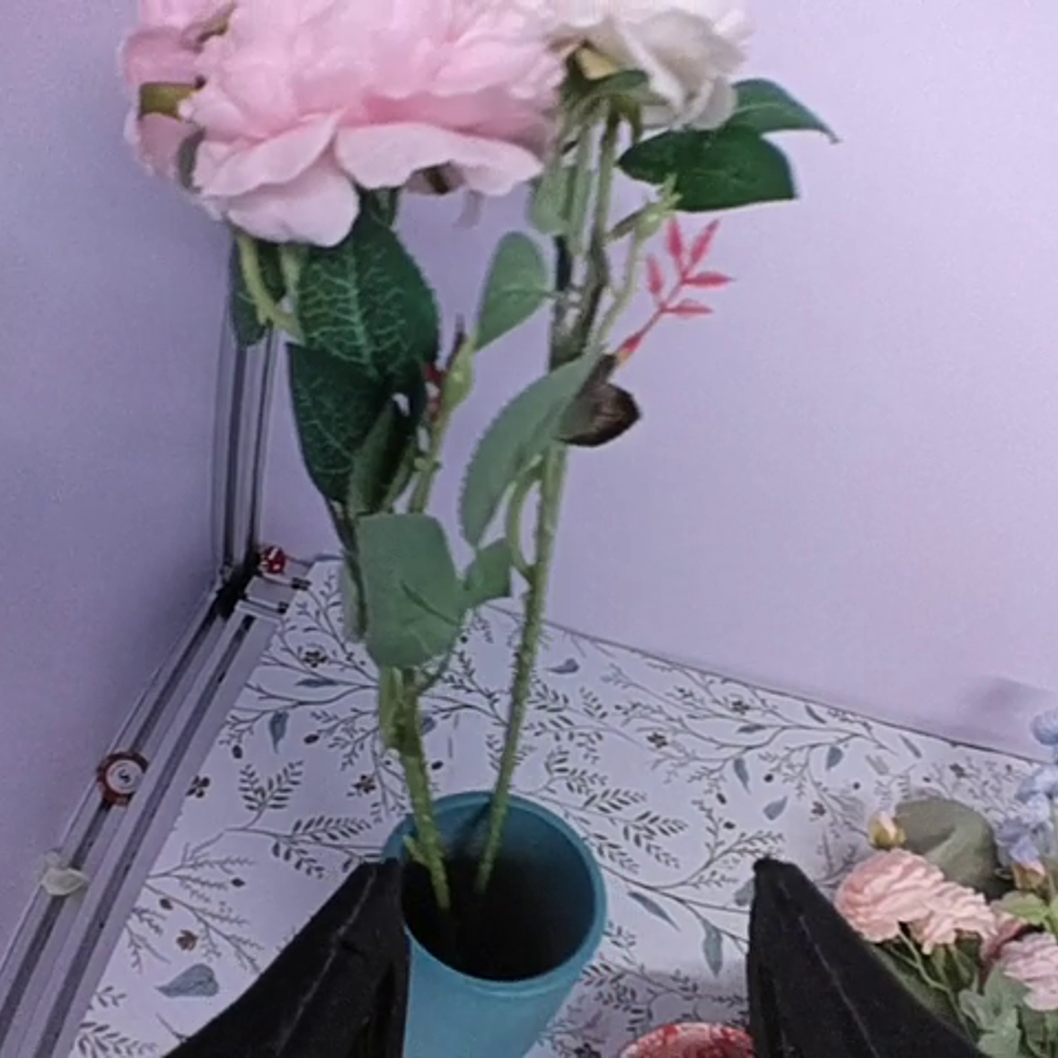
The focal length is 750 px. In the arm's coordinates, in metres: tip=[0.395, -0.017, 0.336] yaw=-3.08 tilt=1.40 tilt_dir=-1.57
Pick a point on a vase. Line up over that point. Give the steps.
Vase: pixel (549, 924)
Spot straight below the gripper: below the image
Offset right in the image: about 0.040 m
Offset up in the image: about 0.060 m
Image right, in the arm's axes = (cos(yaw), sin(yaw)) = (cos(-3.08), sin(-3.08)) = (-0.998, -0.062)
Image up, in the arm's axes = (-sin(yaw), cos(yaw)) = (0.062, -0.998)
Move = offset right * image right + offset up * image up = 0.040 * (-0.998, -0.062) + 0.060 * (0.062, -0.998) = (-0.036, -0.062) m
Goal = tip + move = (0.395, -0.017) + (-0.036, -0.062) = (0.359, -0.079) m
Distance to move = sqrt((-0.036)^2 + (-0.062)^2) = 0.072 m
Already lined up (within 0.02 m)? 0.072 >= 0.02, so no
